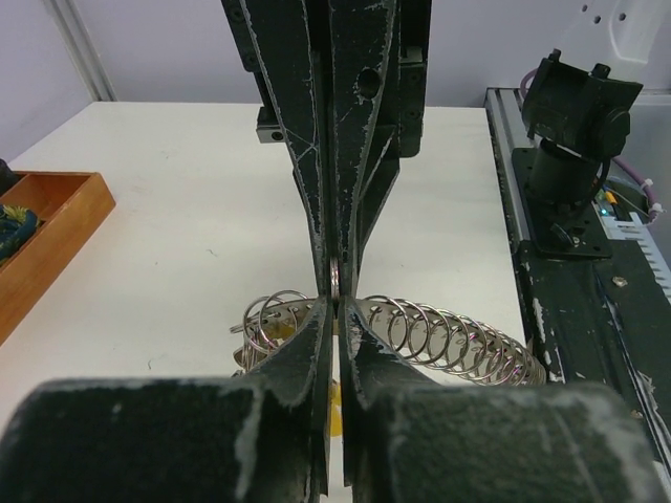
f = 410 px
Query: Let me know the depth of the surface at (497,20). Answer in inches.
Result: roughly 24 in
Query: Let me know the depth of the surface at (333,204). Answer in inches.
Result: roughly 6 in
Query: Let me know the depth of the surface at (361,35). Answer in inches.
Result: roughly 5 in
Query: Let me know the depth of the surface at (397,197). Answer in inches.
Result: roughly 19 in
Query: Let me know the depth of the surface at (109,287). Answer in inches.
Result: roughly 16 in
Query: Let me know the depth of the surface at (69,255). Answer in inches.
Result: roughly 17 in
